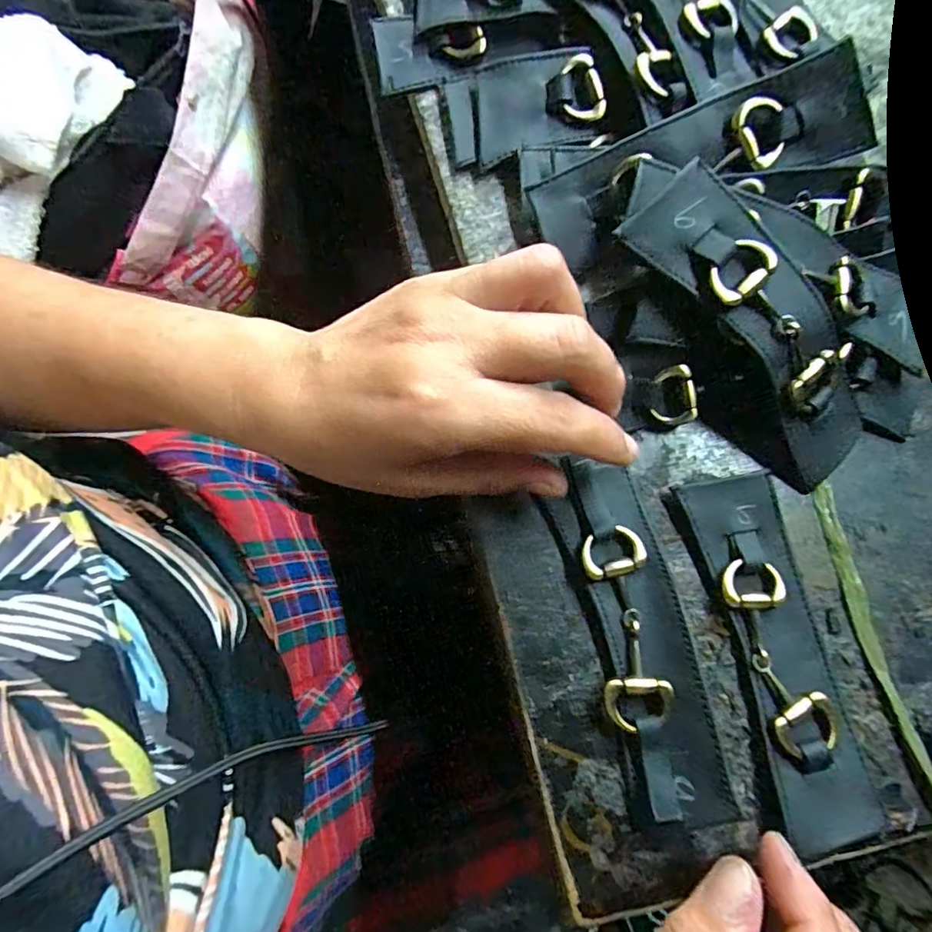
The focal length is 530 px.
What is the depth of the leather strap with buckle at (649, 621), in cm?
20.7
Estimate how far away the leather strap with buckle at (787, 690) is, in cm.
20.6
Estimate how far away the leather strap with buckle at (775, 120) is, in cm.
20.9
